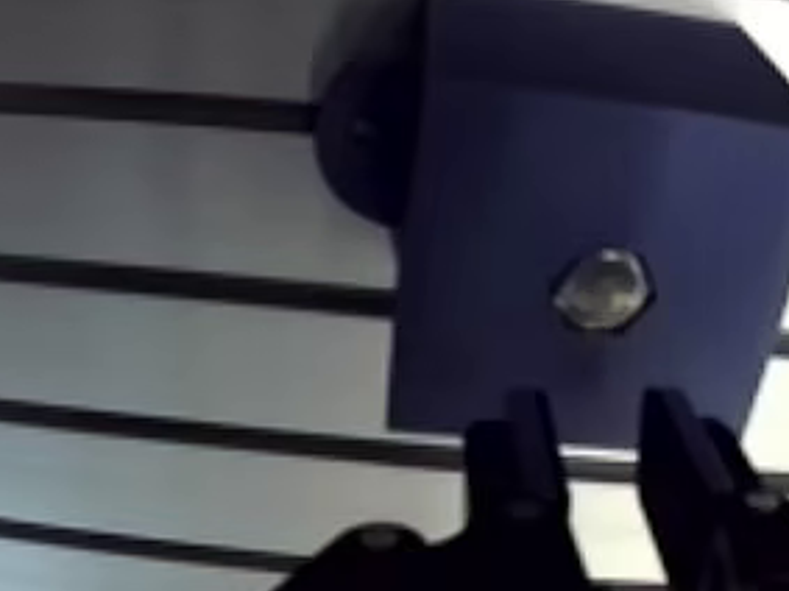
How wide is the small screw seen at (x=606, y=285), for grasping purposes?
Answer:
1.8 centimetres
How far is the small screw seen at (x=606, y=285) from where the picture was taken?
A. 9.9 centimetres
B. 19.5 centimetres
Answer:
B.
